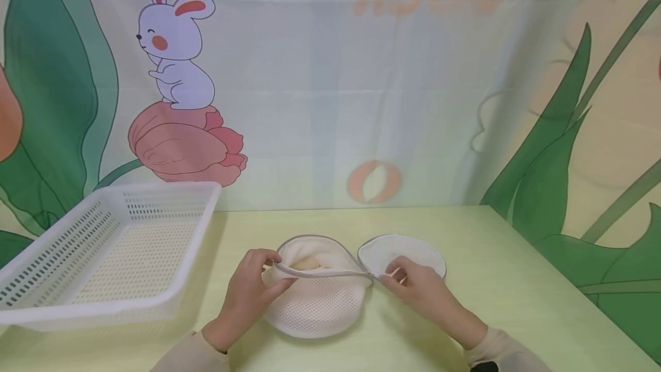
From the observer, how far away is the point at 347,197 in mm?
704

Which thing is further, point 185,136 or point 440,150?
point 440,150

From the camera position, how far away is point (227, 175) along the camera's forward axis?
0.631 meters

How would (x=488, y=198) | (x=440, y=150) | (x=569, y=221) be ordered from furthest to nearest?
1. (x=488, y=198)
2. (x=440, y=150)
3. (x=569, y=221)

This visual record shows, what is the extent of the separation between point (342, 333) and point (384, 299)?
0.100m

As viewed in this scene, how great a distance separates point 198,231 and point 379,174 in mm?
433

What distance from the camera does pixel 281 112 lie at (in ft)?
1.819

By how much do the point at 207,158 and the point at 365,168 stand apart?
1.217 feet

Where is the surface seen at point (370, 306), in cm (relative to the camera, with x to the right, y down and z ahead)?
(7.0, 23.1, 46.5)

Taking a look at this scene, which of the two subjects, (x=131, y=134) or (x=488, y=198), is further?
(x=488, y=198)

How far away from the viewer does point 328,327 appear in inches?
15.65

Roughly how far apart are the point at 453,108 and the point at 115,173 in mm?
779

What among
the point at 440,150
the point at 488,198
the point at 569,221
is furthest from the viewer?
the point at 488,198

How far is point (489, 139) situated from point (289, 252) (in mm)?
544

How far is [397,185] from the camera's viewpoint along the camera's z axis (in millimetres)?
712

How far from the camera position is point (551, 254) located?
22.49 inches

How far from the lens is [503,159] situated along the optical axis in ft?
2.190

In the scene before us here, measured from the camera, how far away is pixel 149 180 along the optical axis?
615 millimetres

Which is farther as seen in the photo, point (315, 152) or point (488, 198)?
point (488, 198)

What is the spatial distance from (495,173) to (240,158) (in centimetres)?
64.4

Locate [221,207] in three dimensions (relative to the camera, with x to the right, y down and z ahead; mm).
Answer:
(-282, 58, 690)

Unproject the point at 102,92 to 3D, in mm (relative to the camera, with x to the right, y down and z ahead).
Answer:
(-428, -196, 501)

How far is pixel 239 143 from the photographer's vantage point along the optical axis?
23.00 inches
